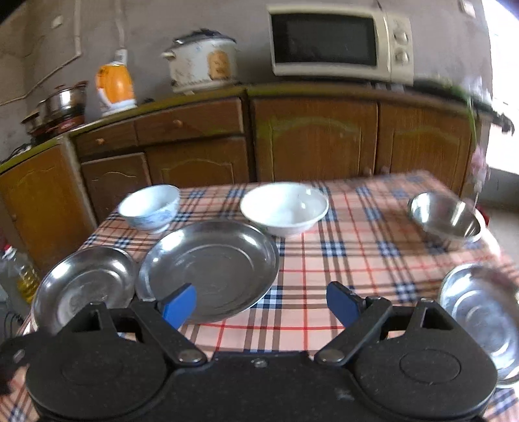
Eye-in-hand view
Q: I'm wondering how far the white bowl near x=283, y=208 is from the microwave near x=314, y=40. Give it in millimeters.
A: About 561 mm, straight-line.
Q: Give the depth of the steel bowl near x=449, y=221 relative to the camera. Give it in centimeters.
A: Close to 39.0 cm.
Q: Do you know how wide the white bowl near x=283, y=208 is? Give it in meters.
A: That'd be about 0.148 m.
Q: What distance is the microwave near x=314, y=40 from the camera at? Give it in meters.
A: Approximately 0.566 m.
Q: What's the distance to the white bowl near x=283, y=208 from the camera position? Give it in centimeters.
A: Close to 46.9 cm.
